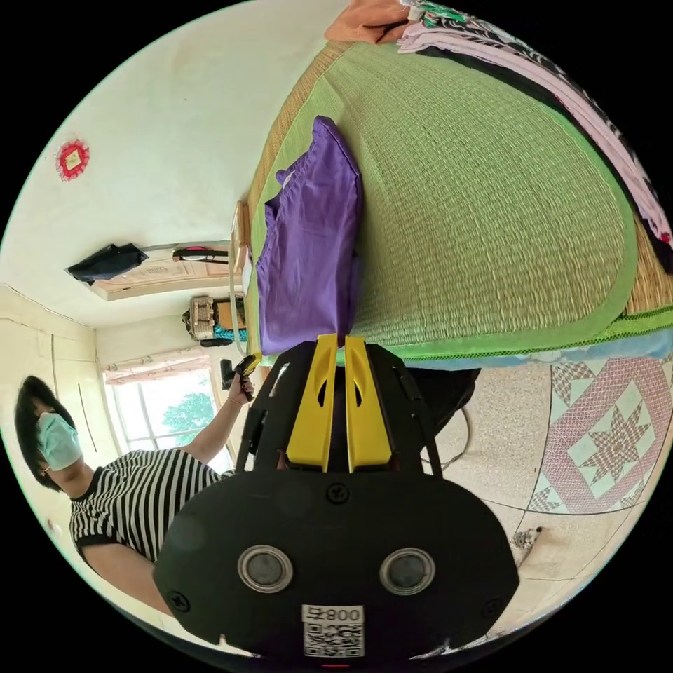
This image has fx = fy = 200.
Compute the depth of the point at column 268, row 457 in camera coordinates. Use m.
0.057 m
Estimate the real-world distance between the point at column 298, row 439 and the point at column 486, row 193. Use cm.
20.4 cm
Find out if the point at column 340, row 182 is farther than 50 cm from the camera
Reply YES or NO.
NO
